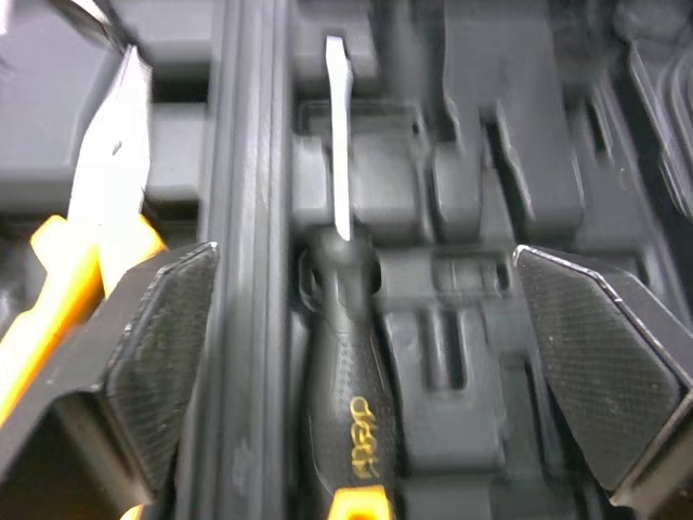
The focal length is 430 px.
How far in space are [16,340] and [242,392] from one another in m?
0.055

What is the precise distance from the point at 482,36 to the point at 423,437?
0.455 feet

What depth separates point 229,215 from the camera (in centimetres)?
11.9

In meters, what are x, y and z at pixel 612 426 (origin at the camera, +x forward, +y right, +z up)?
(0.069, 0.043, -0.027)

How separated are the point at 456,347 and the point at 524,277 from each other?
0.034m

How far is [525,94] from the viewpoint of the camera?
14.7cm

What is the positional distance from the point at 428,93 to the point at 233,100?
6.5 cm

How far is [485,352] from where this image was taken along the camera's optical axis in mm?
123

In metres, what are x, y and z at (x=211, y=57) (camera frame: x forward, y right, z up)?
(0.135, -0.043, 0.064)

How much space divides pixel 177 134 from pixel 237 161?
0.070 ft

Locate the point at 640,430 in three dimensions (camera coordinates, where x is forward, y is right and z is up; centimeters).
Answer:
(6.3, 4.4, -2.6)

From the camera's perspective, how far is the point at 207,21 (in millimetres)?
138

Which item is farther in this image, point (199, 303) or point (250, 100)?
point (250, 100)

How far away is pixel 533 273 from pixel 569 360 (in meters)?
0.022

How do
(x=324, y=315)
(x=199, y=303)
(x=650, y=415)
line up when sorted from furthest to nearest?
1. (x=324, y=315)
2. (x=199, y=303)
3. (x=650, y=415)

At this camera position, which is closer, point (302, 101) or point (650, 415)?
point (650, 415)

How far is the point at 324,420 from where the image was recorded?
0.342 ft

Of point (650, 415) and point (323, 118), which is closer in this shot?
point (650, 415)

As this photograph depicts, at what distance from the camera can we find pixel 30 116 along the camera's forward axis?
0.125 metres

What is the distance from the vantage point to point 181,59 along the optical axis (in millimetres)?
135

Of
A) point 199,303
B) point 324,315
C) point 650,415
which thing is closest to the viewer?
point 650,415

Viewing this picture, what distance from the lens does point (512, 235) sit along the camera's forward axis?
13.4 centimetres

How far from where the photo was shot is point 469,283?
0.130 meters
